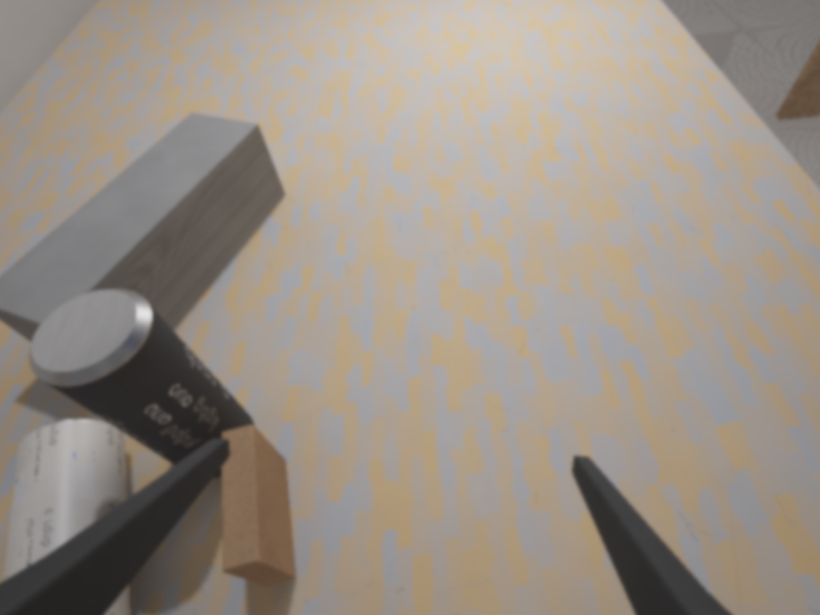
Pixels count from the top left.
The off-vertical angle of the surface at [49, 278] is 90 deg.
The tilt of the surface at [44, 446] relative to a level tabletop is 3 deg.
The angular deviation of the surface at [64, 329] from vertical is 90 deg.
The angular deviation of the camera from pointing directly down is 39 deg.
